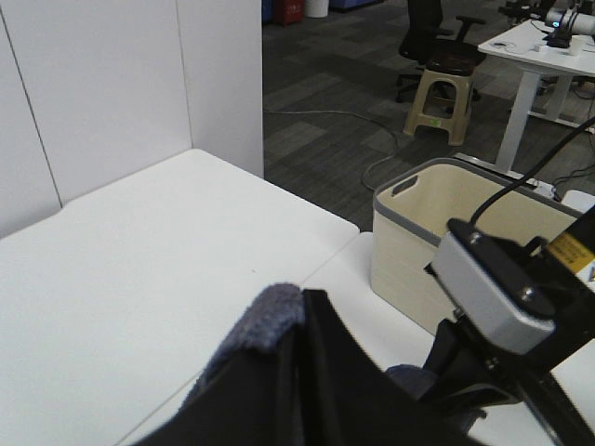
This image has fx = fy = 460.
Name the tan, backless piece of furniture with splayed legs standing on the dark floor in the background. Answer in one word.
Stool
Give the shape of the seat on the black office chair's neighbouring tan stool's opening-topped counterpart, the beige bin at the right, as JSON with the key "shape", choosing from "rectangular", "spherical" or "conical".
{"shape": "rectangular"}
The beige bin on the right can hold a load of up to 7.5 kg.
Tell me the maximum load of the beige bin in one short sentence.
The beige bin can hold up to 7.5 kg.
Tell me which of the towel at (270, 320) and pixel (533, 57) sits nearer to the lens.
The towel at (270, 320), by the look of it.
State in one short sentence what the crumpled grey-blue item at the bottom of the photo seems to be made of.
It seems to be made of fabric.
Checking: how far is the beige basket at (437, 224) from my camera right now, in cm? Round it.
Looks like 98 centimetres.
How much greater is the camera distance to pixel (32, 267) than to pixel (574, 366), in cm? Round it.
I'd say 17 centimetres.
